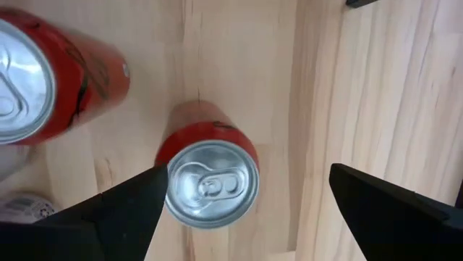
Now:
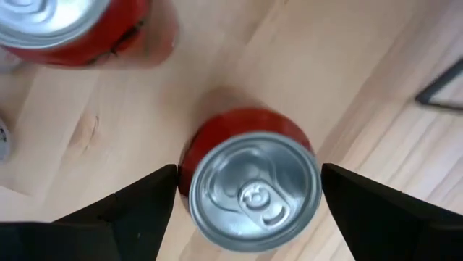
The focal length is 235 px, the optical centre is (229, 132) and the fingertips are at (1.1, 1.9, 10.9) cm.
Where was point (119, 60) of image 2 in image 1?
[88, 113]
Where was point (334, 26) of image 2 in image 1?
out of view
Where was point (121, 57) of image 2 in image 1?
[88, 110]
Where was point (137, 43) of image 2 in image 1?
[92, 95]
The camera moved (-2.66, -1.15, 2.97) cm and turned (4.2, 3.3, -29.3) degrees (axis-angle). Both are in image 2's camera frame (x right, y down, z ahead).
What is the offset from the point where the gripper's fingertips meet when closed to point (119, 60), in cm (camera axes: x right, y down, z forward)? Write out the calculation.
In image 1: (88, 113)
Lens distortion: small
Corrected for the turn = (88, 113) rotated by (-4.2, -3.3, 29.3) degrees = (96, 58)
Parallax in x = 96 - 119 = -23 px
Pixels from centre = 96 - 229 = -133 px
Depth = (focal length × move right - pixels from centre × move ahead) / parallax = (235 × (-2.66) - (-133) × 2.97) / (-23) = (-625.1 - (-395.01)) / (-23) = -230.09 / (-23) = 10.0 cm
Right of the camera = (x - centre x) × depth / focal length = (119 - 229) × 10.0 / 235 = -4.7 cm
Down from the camera = (y - centre y) × depth / focal length = (60 - 132) × 10.0 / 235 = -3.1 cm
Offset = (right, down, depth) - fingertips = (-4.7, -3.1, 10.0) - (1.1, 1.9, 10.9) = (-5.8, -5.0, -0.9) cm
Between the fingers? no
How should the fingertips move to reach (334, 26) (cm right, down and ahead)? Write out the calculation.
In image 1: out of view, so can't triangulate
Depth by eye ≈ 20.0 cm
Right of the camera = (x - centre x) × depth / focal length = (334 - 229) × 20.0 / 235 = 8.9 cm
Down from the camera = (y - centre y) × depth / focal length = (26 - 132) × 20.0 / 235 = -9.0 cm
Offset = (right, down, depth) - fingertips = (8.9, -9.0, 20.0) - (1.1, 1.9, 10.9) = (7.8, -10.9, 9.1) cm
Between the fingers? no
